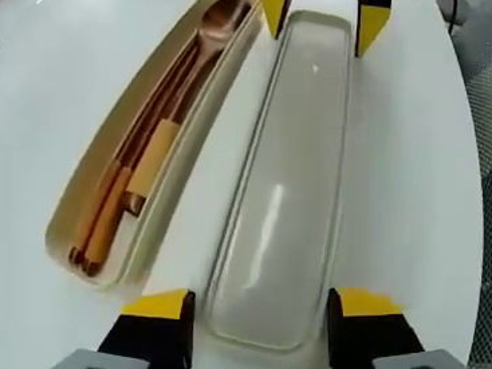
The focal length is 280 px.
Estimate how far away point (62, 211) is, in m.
0.115
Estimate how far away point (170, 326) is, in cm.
7.9
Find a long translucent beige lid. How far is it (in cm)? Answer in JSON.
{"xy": [282, 192], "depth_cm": 14.5}
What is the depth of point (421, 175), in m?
0.152
